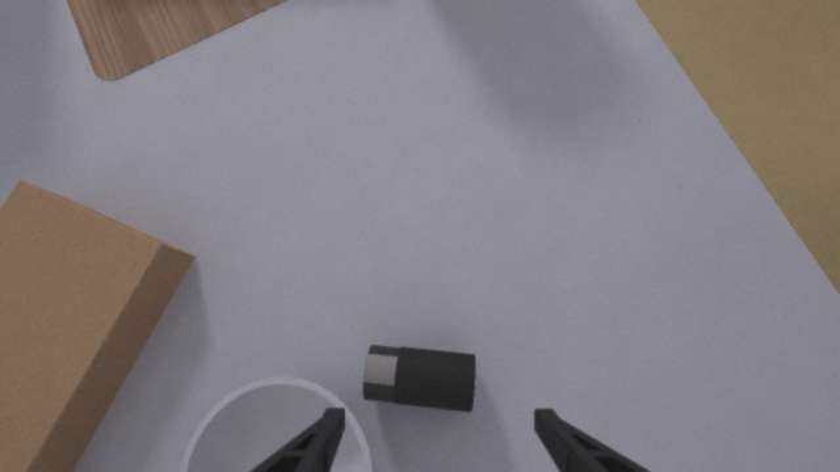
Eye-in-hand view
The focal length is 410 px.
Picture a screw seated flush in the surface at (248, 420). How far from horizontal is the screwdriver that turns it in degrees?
~47°.

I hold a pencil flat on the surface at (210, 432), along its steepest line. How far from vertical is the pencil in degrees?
~22°.

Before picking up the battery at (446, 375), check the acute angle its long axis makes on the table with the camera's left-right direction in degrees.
~6°.

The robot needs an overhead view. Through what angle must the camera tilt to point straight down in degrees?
~15°.

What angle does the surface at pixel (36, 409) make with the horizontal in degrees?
~0°.

